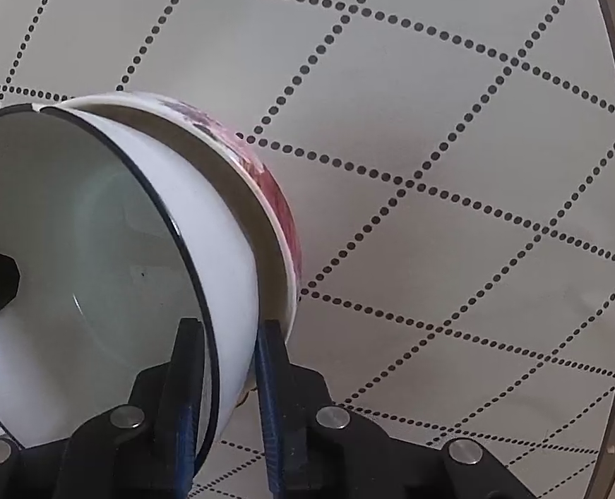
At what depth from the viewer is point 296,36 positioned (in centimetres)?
14.5

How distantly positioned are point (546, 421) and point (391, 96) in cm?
19.1

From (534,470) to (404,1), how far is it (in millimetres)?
263

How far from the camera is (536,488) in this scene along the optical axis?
0.228m

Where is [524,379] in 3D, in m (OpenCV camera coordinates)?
(0.112, 0.065, 0.194)

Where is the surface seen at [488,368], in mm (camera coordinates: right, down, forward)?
(89, 57, 193)

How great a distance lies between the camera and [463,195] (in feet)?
0.531

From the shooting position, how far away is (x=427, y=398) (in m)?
0.204

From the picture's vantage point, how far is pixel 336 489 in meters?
0.066

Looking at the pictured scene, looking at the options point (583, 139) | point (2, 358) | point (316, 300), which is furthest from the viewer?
point (316, 300)

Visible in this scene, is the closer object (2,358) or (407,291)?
(2,358)

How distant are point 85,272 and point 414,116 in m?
0.136

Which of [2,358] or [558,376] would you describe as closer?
[2,358]

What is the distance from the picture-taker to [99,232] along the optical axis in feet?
0.477

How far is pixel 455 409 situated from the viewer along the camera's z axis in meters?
0.205

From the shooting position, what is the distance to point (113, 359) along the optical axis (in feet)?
0.500

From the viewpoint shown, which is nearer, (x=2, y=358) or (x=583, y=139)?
(x=2, y=358)

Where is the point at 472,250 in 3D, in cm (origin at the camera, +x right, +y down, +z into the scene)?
(6.8, 0.1, 17.1)

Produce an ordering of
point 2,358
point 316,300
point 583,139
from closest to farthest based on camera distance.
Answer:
point 2,358
point 583,139
point 316,300

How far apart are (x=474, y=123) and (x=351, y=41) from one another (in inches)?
2.15

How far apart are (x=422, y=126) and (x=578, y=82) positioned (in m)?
0.070

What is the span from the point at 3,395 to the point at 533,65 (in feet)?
0.745

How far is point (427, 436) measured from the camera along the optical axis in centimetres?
21.5
